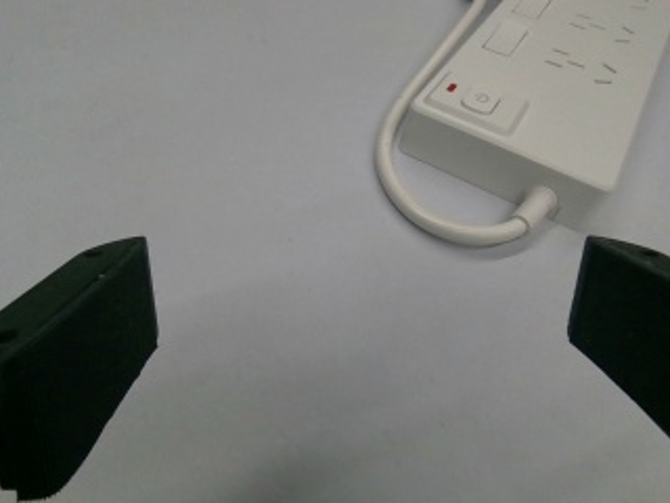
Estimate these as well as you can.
the surface at (254, 413) observed depth = 141 mm
greater camera distance (the surface at (438, 260), the surface at (363, 384)) = the surface at (438, 260)
range delta the surface at (509, 24) minus the surface at (384, 275) = 62 mm
estimated depth of the surface at (423, 143) = 202 mm
lens-to-surface at (151, 235) distance = 178 mm
line length the surface at (438, 260) to the surface at (254, 413) = 88 mm
